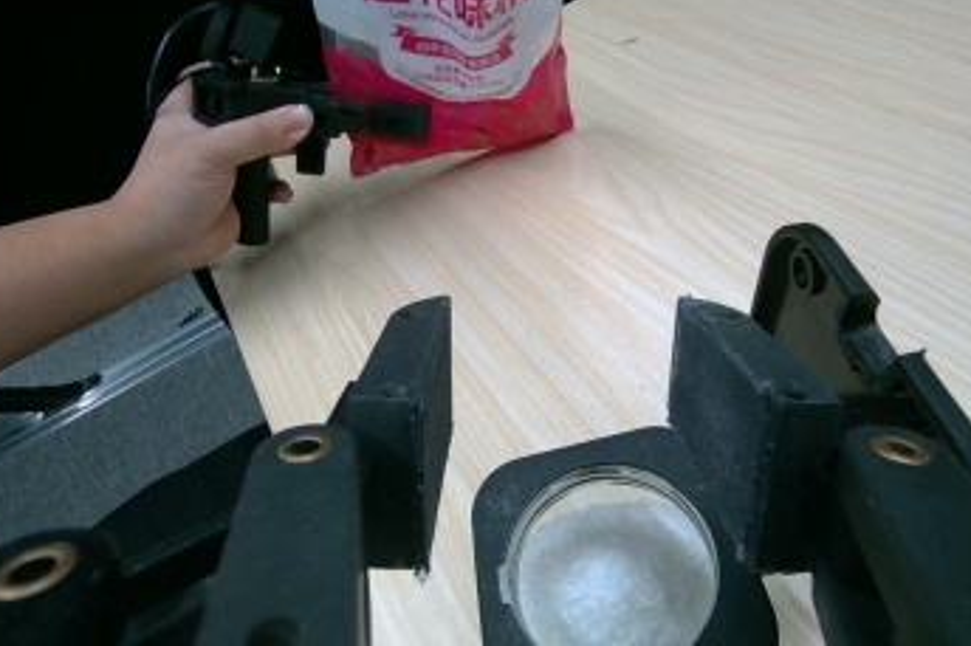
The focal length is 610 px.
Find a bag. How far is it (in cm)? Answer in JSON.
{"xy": [438, 35], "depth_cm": 34.2}
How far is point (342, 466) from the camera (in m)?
0.07
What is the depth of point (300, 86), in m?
0.36
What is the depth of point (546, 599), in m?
0.17
